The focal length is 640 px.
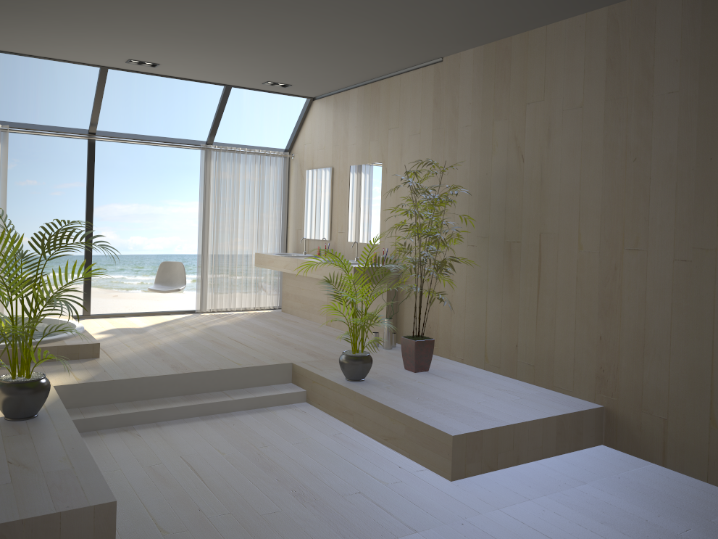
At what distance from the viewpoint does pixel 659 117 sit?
159 inches

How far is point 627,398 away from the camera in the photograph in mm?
4299

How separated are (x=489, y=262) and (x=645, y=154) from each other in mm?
1624

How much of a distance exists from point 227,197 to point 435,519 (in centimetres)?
564

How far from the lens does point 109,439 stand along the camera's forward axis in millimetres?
4250

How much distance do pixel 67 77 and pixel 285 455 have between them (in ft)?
50.4

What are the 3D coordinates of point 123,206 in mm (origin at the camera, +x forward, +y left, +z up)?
(17170, 6321, 1695)

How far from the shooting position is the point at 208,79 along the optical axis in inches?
280

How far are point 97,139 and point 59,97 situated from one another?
1054 cm

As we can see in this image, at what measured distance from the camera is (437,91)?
5.91m

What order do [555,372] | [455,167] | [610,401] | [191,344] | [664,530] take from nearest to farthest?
[664,530] → [610,401] → [555,372] → [455,167] → [191,344]

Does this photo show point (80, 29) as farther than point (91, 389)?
Yes

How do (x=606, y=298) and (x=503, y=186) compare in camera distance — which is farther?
(x=503, y=186)

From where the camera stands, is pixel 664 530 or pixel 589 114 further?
pixel 589 114

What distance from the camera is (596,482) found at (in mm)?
3815

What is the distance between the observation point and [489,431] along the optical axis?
3885 mm

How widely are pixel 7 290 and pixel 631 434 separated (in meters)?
3.94

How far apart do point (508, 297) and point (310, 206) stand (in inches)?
138

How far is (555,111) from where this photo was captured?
4.74 meters

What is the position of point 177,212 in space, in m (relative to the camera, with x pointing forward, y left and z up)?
(17.68, 5.03, 1.59)

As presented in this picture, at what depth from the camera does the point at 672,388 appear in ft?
13.2

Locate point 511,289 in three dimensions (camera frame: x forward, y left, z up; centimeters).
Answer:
(516, -123, -16)

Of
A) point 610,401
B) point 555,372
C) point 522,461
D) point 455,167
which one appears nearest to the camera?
point 522,461
